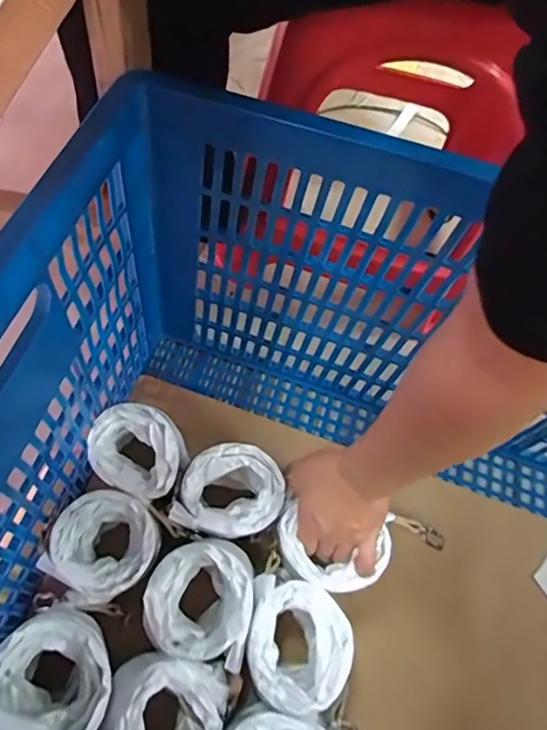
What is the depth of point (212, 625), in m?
0.446
